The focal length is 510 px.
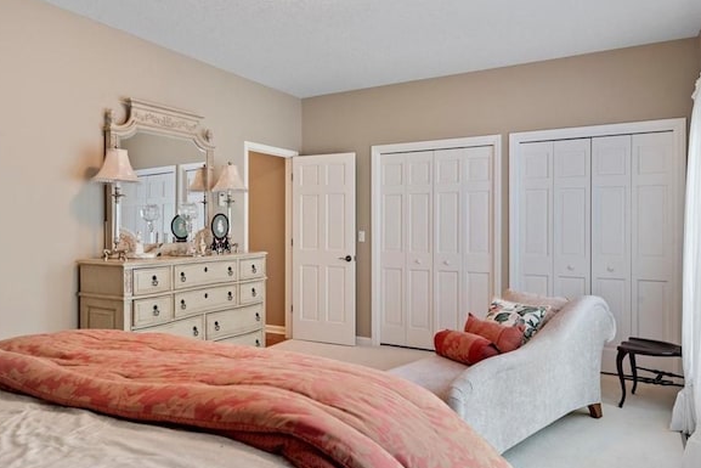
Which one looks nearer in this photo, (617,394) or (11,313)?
(11,313)

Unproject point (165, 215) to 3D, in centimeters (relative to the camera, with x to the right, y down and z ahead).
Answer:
(-148, -15, 412)

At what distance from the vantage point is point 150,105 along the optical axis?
13.0ft

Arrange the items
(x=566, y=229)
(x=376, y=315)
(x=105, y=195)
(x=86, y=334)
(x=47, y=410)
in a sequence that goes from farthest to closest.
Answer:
(x=376, y=315), (x=566, y=229), (x=105, y=195), (x=86, y=334), (x=47, y=410)

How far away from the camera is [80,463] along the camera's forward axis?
0.98 metres

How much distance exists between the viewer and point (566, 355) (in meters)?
2.97

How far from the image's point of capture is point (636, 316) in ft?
13.8

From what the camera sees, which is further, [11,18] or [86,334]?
[11,18]

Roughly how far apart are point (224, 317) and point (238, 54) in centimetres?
218

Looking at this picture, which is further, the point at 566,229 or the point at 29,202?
the point at 566,229

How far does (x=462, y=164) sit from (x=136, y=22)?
3.01 meters

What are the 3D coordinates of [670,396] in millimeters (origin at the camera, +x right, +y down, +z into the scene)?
(2362, 1203, 3803)

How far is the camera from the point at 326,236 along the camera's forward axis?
5551 mm

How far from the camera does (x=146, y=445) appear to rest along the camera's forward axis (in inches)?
41.5

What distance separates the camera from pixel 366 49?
4196 millimetres

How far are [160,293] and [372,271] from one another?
7.91ft

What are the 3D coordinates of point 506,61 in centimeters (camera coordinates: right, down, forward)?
(138, -153, 453)

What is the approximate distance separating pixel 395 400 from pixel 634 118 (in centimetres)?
390

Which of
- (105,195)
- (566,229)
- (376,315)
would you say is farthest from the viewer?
(376,315)

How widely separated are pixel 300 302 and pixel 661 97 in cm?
391

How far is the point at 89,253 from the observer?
3.60 metres

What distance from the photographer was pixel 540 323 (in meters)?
3.18

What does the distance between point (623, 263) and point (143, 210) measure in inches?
153
